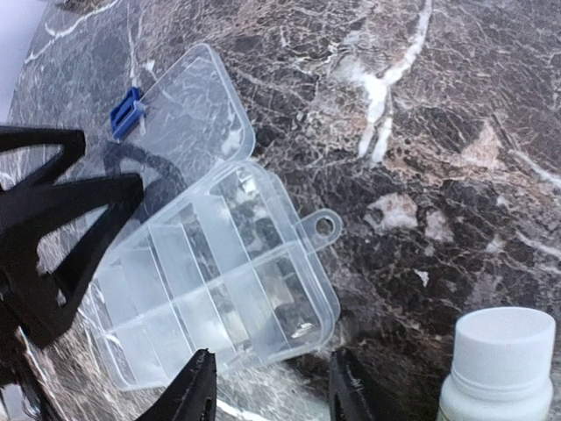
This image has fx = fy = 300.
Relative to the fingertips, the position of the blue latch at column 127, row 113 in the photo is higher.
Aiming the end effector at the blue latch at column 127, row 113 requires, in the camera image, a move up.
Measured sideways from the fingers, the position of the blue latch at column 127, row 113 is 80 mm left.
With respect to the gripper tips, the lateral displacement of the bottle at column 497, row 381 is 52 mm right.
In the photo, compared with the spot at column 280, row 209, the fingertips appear lower.
